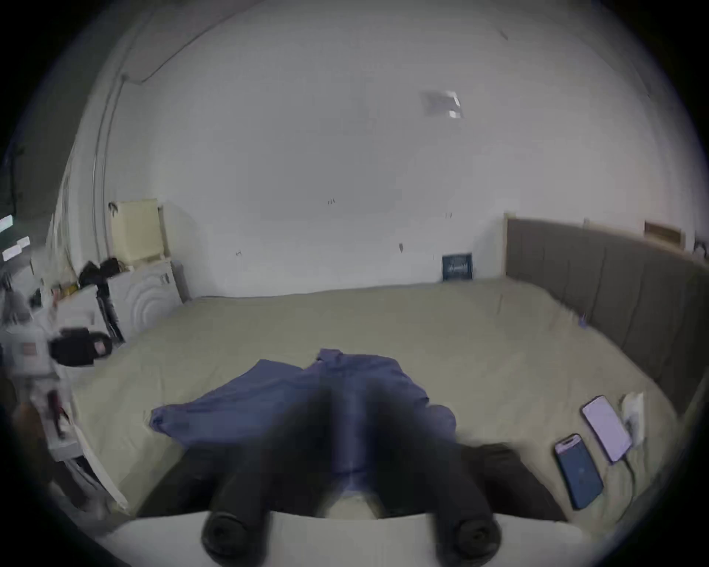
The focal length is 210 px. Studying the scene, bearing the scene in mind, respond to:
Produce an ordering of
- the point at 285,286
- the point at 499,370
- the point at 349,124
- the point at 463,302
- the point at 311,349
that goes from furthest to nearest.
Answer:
the point at 285,286
the point at 349,124
the point at 463,302
the point at 311,349
the point at 499,370

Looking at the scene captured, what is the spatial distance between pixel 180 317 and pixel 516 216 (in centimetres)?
199.6

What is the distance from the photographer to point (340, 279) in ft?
3.80

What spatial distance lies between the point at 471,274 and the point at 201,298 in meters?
1.78

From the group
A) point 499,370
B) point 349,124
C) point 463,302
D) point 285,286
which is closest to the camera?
point 499,370

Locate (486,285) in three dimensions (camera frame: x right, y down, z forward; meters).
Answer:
(0.654, 0.008, 0.912)

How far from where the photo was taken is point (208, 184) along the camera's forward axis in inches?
43.05

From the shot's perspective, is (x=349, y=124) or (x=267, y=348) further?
(x=349, y=124)

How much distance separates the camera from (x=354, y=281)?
1.15 m

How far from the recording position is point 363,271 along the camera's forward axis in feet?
3.71

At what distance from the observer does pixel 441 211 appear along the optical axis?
3.231 feet

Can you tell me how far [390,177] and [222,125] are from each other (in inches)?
47.66

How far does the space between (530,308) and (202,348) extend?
1.21 meters

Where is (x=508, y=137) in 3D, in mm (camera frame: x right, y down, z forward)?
(885, -842, 789)

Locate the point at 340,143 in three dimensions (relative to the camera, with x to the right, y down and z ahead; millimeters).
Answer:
(-74, -746, 949)

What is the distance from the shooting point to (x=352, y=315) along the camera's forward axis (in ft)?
2.66

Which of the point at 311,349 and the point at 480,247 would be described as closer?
the point at 311,349

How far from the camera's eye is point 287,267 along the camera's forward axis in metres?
1.18

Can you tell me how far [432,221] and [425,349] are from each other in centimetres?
71.9

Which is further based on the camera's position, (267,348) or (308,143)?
(308,143)

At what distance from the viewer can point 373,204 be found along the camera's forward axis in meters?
1.02

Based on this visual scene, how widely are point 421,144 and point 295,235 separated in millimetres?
839

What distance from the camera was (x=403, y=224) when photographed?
103.3 centimetres
